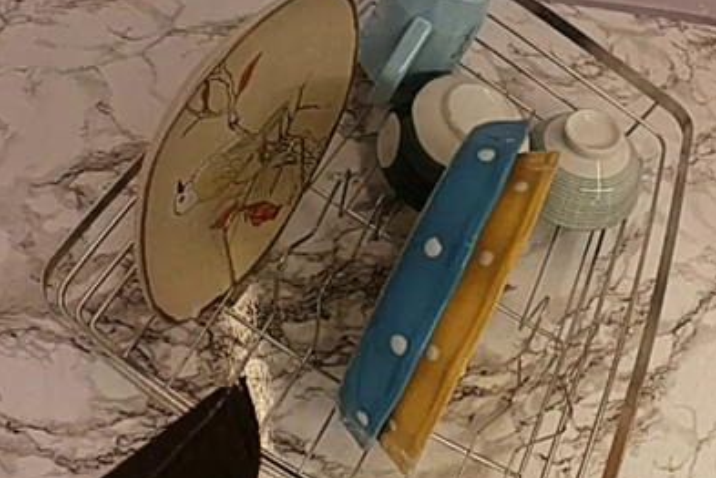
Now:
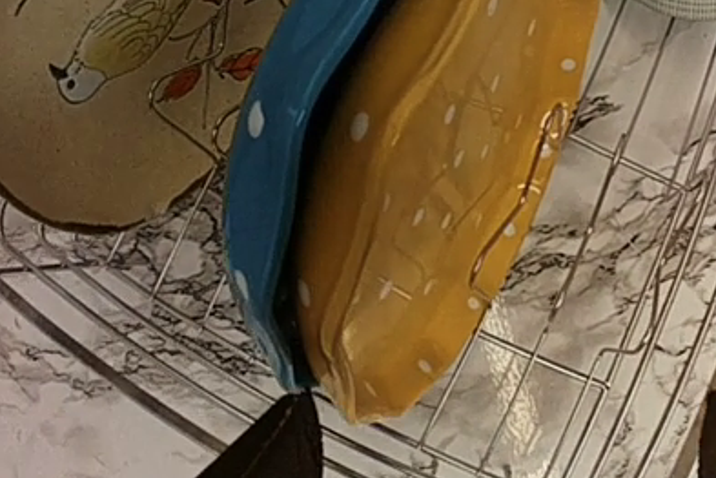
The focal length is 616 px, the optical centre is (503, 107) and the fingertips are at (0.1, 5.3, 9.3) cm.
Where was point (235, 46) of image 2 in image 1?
[257, 197]
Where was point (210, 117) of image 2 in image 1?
[233, 250]
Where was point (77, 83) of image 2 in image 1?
[184, 199]
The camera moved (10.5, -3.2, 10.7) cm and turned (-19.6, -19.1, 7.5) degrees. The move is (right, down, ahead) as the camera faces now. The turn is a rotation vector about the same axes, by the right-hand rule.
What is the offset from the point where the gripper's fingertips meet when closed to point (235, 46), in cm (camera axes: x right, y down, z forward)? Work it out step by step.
Same point in image 1: (257, 197)
Lens distortion: noticeable, but triangulation still works here
With the camera's turn undone = (257, 197) rotated by (19.6, 19.1, -7.5) degrees = (474, 0)
Parallax in x = 474 - 235 = 239 px
Pixels from centre = 474 - 503 = -29 px
Depth = (focal length · move right - pixels from centre · move ahead) / parallax = (616 · 10.5 - (-29) · 10.7) / 239 = (6468 - (-310.3)) / 239 = 6778.3 / 239 = 28.4 cm
Right of the camera ≈ -13.2 cm
Down from the camera ≈ -3.0 cm
Offset = (right, down, depth) - fingertips = (-13.2, -3.0, 28.4) - (0.1, 5.3, 9.3) = (-13.3, -8.3, 19.1) cm
Between the fingers? no
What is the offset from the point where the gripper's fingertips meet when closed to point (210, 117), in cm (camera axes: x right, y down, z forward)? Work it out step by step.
Same point in image 1: (233, 250)
Lens distortion: noticeable, but triangulation still works here
With the camera's turn undone = (233, 250) rotated by (19.6, 19.1, -7.5) degrees = (464, 50)
Parallax in x = 464 - 210 = 254 px
Pixels from centre = 464 - 503 = -39 px
Depth = (focal length · move right - pixels from centre · move ahead) / parallax = (616 · 10.5 - (-39) · 10.7) / 254 = (6468 - (-417.3)) / 254 = 6885.3 / 254 = 27.1 cm
Right of the camera ≈ -14.0 cm
Down from the camera ≈ 0.5 cm
Offset = (right, down, depth) - fingertips = (-14.0, 0.5, 27.1) - (0.1, 5.3, 9.3) = (-14.1, -4.8, 17.8) cm
Between the fingers? no
